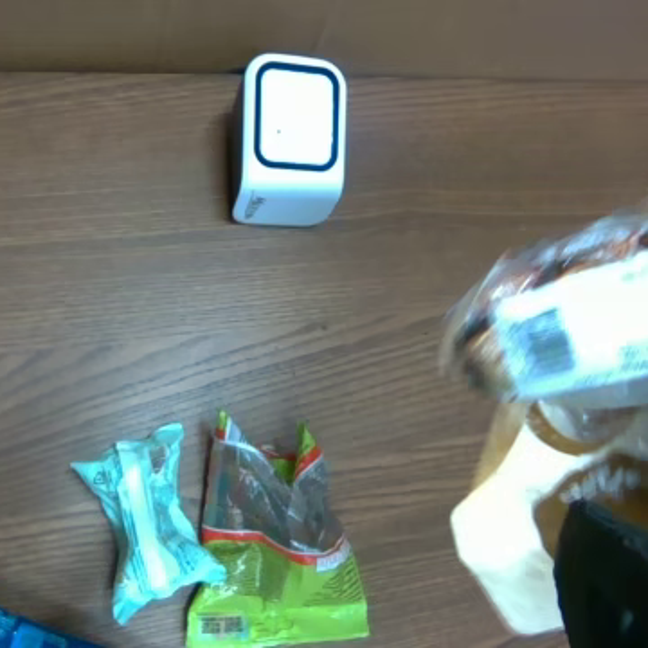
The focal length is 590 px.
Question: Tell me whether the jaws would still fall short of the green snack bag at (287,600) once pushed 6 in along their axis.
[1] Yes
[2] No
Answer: [1] Yes

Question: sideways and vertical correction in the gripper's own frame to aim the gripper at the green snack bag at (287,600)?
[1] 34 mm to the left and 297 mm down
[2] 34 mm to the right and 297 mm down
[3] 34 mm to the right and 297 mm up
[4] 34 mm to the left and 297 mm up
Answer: [2] 34 mm to the right and 297 mm down

